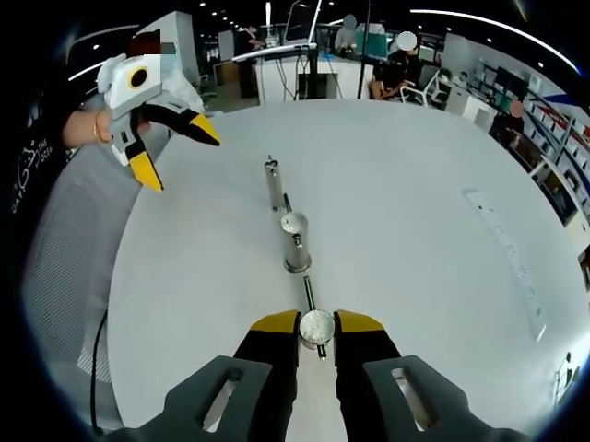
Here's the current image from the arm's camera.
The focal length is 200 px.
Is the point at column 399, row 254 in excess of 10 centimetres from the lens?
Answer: yes
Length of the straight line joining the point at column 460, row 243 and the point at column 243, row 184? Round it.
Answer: about 31 centimetres
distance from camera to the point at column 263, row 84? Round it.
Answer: about 152 centimetres
